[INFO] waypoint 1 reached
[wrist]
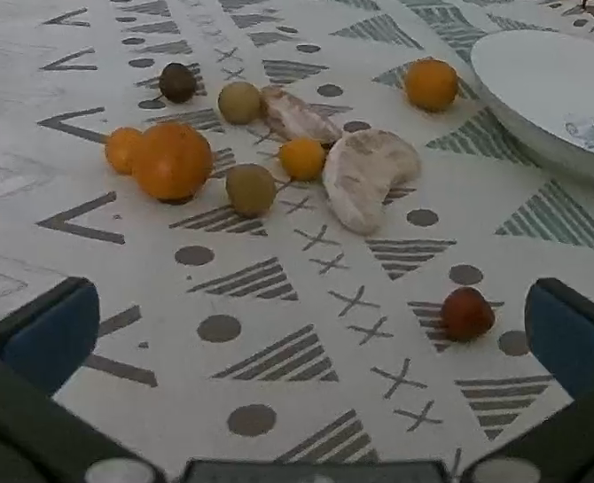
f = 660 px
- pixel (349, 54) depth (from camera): 0.503 m.
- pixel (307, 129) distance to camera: 0.399 m.
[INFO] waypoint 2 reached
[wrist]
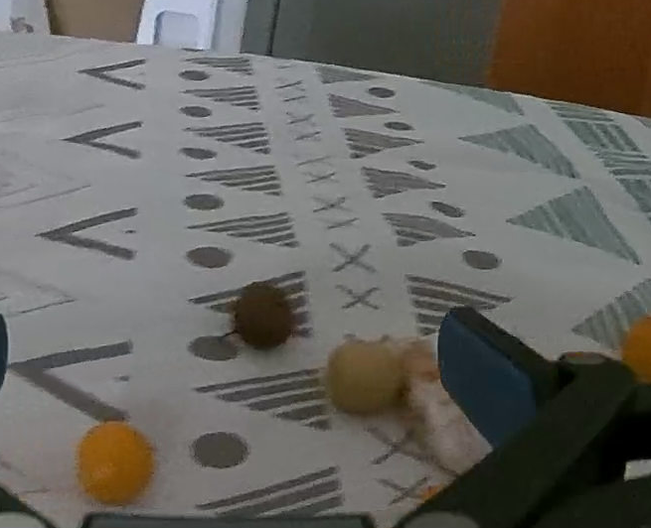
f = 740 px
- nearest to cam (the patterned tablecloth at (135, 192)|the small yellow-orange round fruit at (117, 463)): The small yellow-orange round fruit.
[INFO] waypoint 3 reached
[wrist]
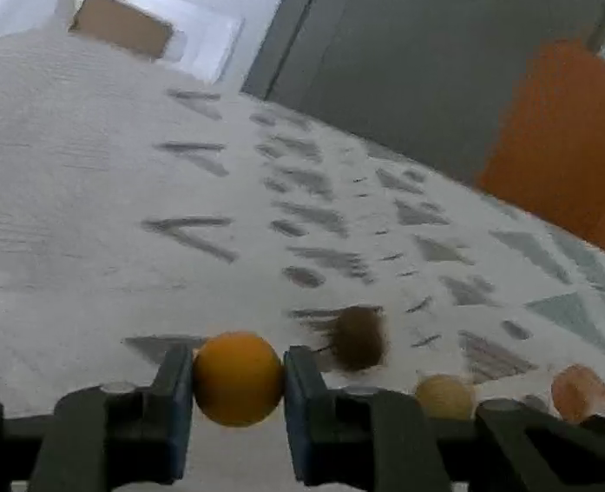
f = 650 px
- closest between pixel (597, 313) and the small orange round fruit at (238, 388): The small orange round fruit at (238, 388).
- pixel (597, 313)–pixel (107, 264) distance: 0.352 m.
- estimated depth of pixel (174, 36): 1.607 m.
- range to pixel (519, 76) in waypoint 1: 0.483 m.
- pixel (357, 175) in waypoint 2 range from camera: 0.403 m.
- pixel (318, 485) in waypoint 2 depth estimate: 0.247 m.
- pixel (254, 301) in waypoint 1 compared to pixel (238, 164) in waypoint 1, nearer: Pixel (254, 301) in waypoint 1.
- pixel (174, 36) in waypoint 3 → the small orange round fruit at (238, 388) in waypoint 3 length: 1.612 m.
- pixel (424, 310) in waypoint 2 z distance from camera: 0.328 m.
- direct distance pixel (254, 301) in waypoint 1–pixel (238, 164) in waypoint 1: 0.111 m.
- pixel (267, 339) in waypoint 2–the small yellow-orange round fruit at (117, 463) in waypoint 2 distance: 0.089 m.
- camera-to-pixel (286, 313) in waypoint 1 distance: 0.298 m.
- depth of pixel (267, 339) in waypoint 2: 0.288 m.
